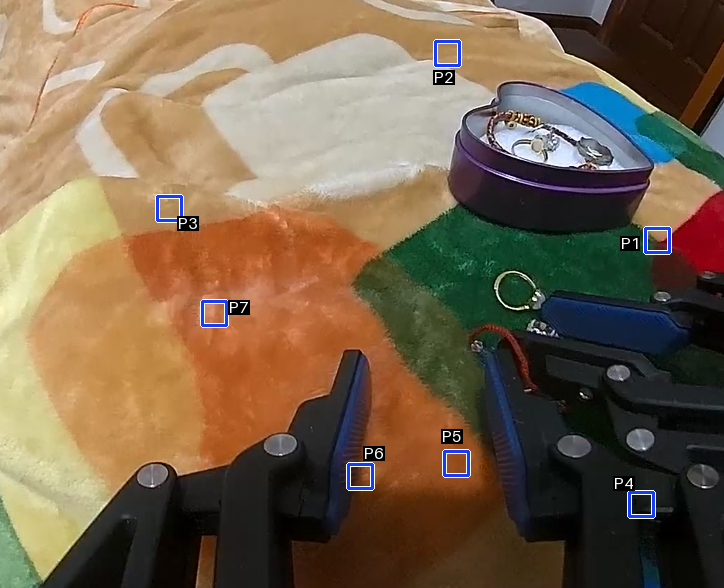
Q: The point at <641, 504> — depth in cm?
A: 6.1 cm
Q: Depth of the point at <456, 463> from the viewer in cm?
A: 11.8 cm
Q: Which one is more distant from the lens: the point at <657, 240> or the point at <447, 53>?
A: the point at <447, 53>
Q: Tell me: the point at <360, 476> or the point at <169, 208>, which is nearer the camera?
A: the point at <360, 476>
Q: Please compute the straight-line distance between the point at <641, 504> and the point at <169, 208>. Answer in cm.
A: 17.4 cm
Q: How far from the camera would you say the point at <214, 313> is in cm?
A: 12.9 cm
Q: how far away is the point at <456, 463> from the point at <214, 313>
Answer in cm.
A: 8.5 cm
